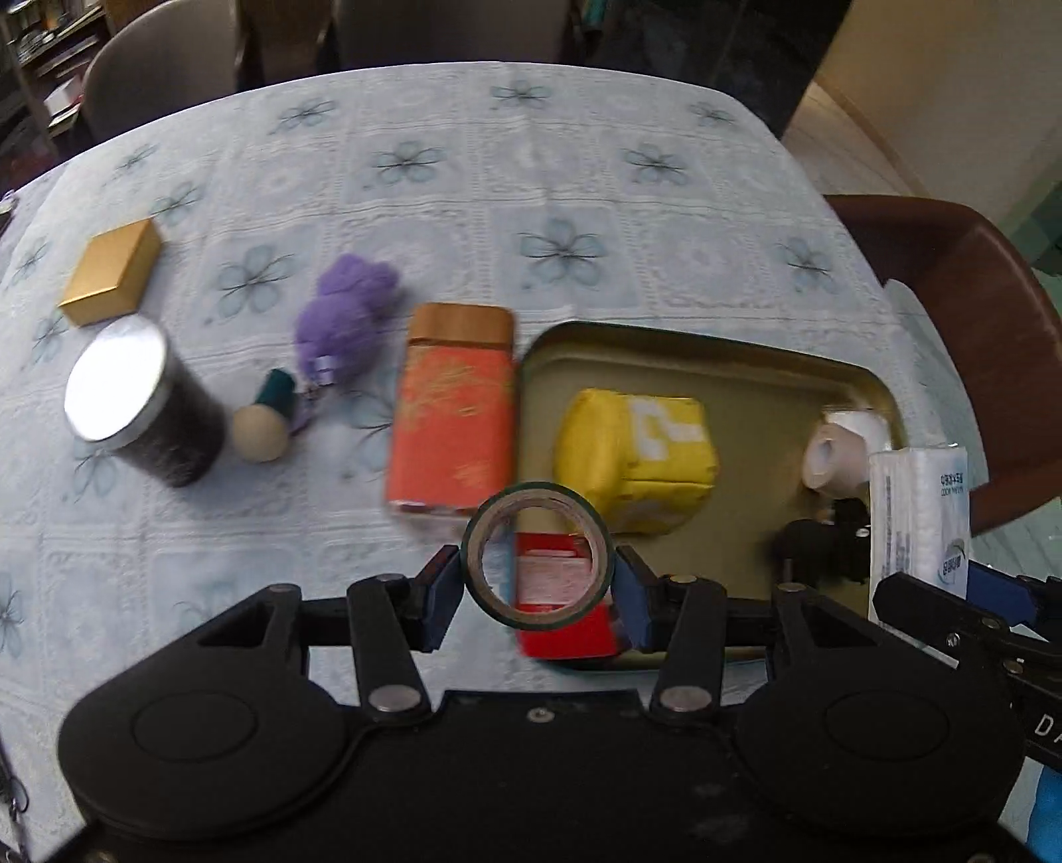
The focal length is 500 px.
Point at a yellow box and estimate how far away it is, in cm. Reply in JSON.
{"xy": [639, 457], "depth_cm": 23.6}
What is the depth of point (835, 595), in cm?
29.1
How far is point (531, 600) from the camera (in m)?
0.25
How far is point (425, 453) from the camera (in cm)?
23.4
